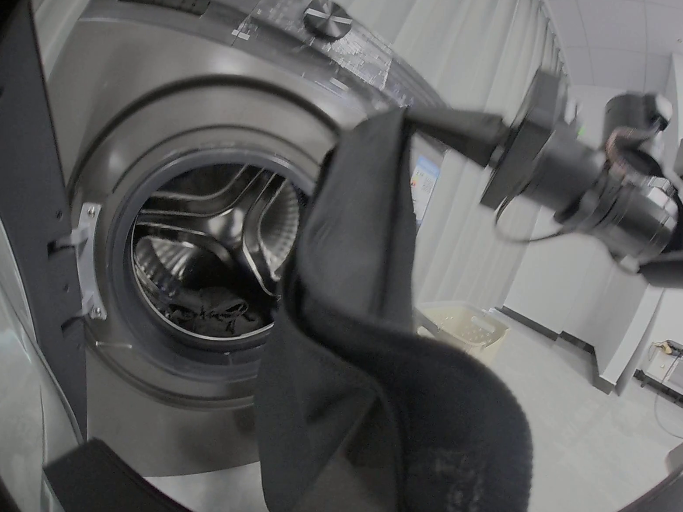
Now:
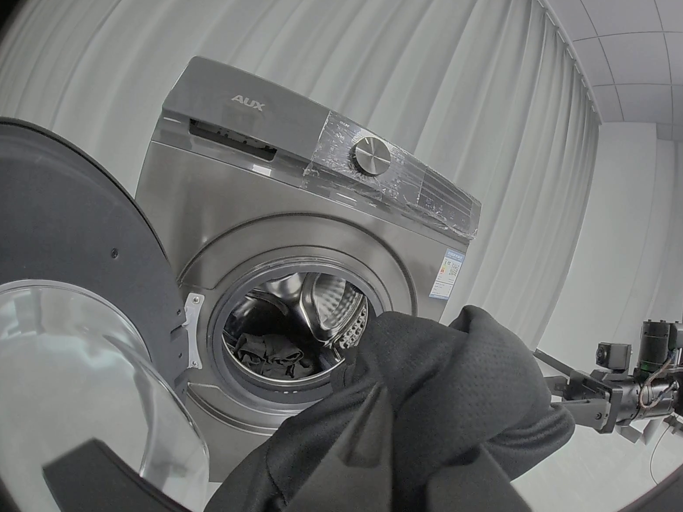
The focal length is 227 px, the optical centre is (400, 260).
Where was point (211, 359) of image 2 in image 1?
[115, 302]
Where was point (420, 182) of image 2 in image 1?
[387, 64]
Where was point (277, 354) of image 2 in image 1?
[216, 308]
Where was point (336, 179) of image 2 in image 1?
[278, 39]
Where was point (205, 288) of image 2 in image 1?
[103, 193]
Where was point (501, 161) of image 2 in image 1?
[471, 103]
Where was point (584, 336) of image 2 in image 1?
[551, 291]
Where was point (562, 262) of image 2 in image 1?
[529, 217]
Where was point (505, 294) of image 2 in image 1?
[474, 246]
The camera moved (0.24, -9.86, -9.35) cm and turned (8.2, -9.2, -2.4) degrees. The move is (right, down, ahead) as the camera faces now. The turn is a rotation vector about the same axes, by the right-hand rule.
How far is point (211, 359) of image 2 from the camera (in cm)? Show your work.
Match in image 1: (115, 302)
Lens distortion: too large to triangulate
Estimated depth ≈ 27.7 cm
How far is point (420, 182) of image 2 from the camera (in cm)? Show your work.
Match in image 1: (387, 64)
Lens distortion: too large to triangulate
Estimated depth ≈ 38.9 cm
